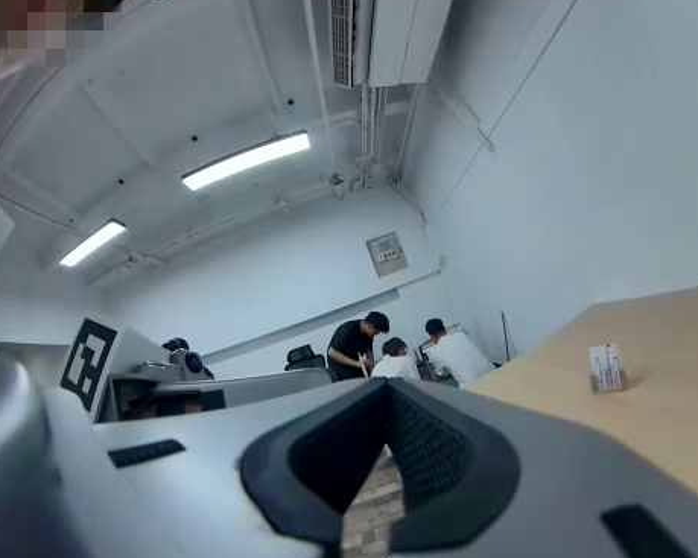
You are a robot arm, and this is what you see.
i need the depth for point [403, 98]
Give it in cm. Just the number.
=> 192.9
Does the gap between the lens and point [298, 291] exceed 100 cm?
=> yes
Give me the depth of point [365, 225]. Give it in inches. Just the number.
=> 119.8
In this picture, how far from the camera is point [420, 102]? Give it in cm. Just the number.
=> 184.1
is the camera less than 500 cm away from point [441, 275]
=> yes
